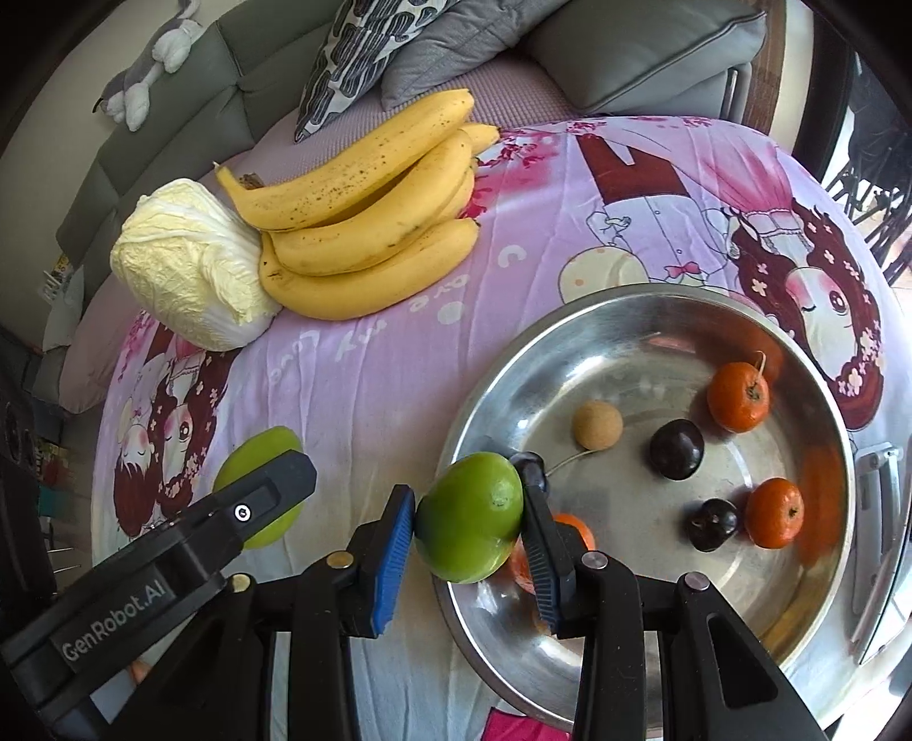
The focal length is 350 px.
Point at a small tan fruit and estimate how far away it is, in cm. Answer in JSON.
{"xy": [598, 424], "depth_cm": 16.1}
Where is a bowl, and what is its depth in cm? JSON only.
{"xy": [570, 319], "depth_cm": 17.1}
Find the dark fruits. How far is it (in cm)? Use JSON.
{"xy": [676, 449], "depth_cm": 14.9}
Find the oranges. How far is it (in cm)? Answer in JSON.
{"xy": [739, 397], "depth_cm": 13.4}
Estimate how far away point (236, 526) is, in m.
0.088
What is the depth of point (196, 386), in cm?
29.8
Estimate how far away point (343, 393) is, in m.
0.234
